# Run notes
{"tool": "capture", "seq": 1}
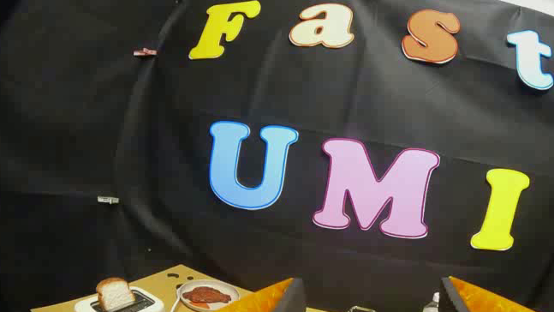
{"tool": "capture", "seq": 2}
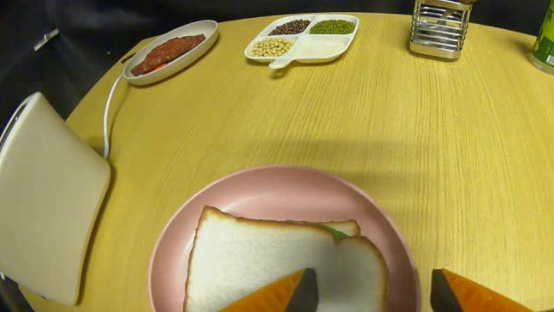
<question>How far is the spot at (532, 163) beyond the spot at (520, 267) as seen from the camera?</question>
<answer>Approximately 4.7 cm.</answer>
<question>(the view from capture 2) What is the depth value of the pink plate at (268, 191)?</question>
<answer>Its depth is about 22.8 cm.</answer>
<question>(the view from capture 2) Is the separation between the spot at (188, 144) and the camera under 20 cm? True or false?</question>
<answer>false</answer>
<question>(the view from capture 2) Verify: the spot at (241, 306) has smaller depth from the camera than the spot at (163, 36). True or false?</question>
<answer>true</answer>
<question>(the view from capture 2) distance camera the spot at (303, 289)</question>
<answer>Estimated at 12.2 cm.</answer>
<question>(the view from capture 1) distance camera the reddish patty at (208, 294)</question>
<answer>It's about 79.4 cm away.</answer>
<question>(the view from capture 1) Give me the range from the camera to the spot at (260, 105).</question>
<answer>Roughly 93.8 cm from the viewpoint.</answer>
